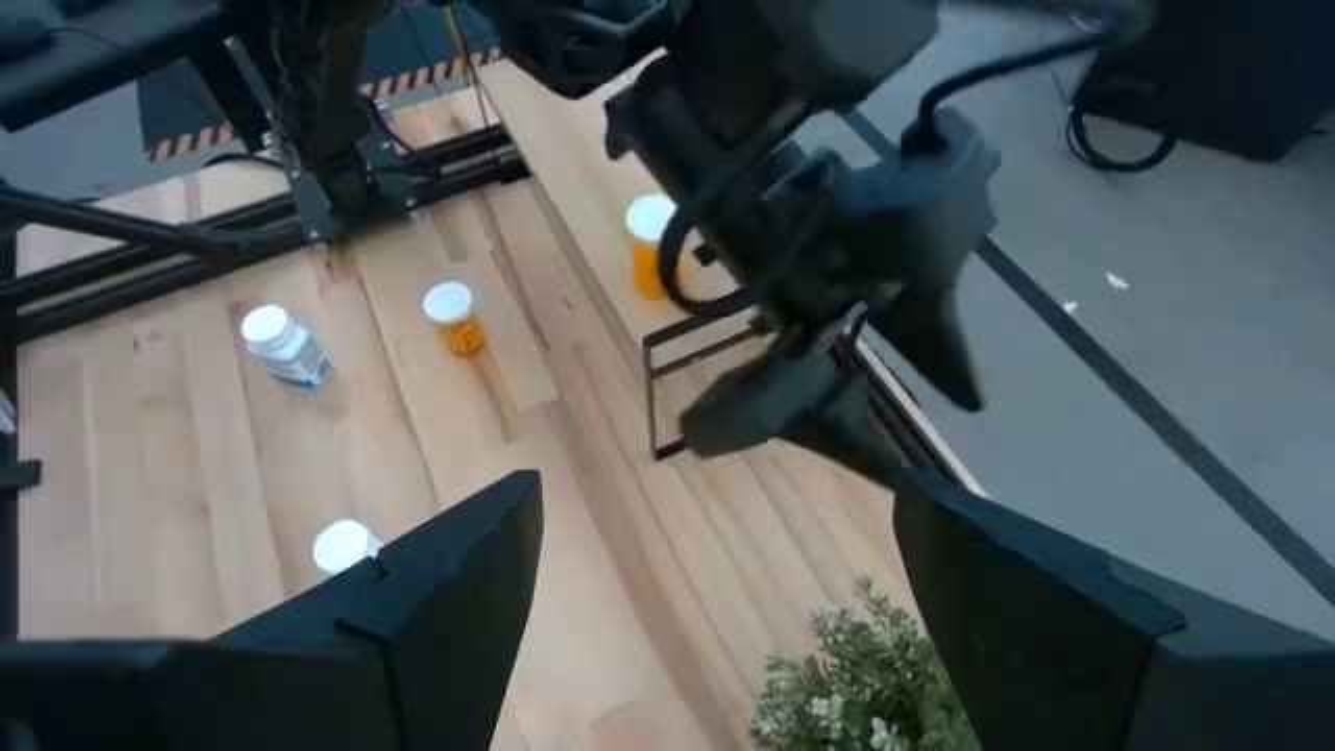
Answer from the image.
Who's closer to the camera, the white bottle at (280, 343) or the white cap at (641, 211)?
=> That would be the white cap.
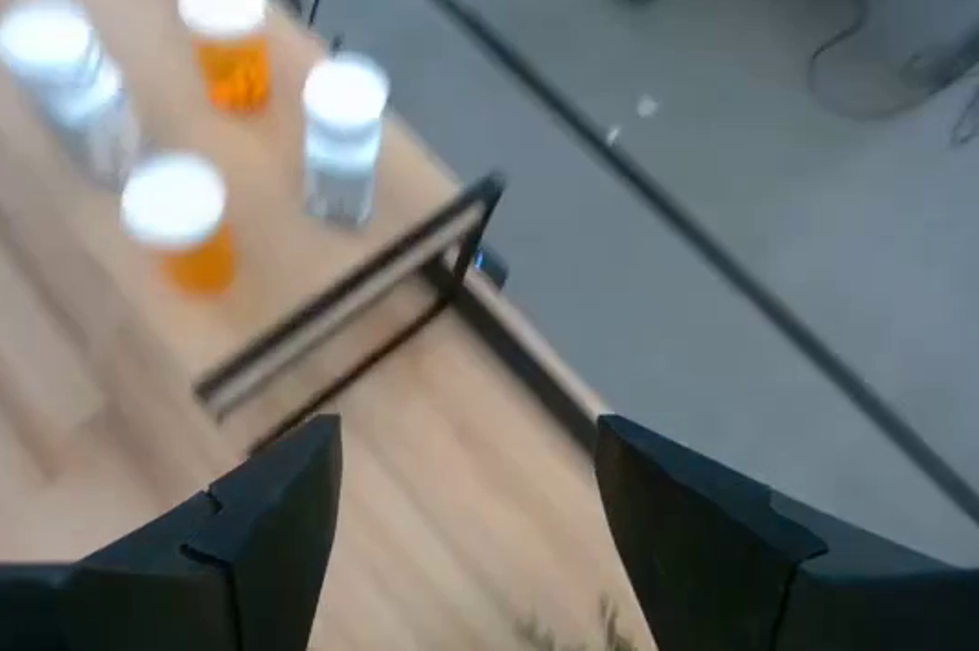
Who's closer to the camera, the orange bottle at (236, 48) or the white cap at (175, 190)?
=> That would be the white cap.
